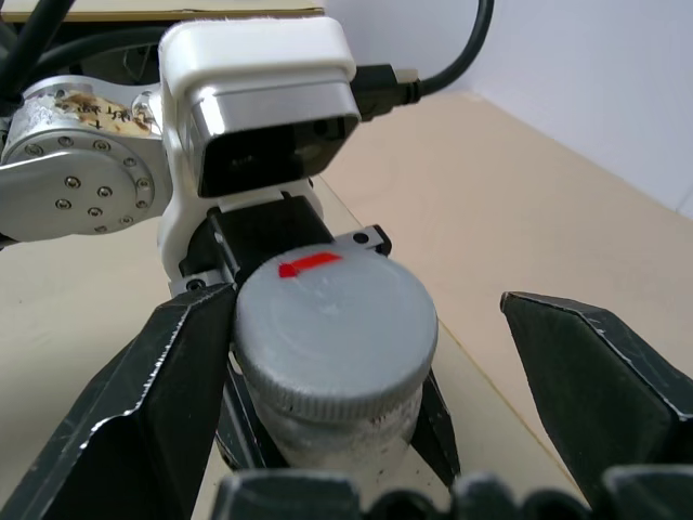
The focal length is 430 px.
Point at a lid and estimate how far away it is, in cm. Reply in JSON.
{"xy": [334, 322], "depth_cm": 9.6}
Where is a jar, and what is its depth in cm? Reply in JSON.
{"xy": [331, 427], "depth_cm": 8.7}
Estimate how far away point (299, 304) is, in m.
0.099
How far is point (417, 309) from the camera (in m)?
0.100
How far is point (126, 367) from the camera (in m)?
0.063
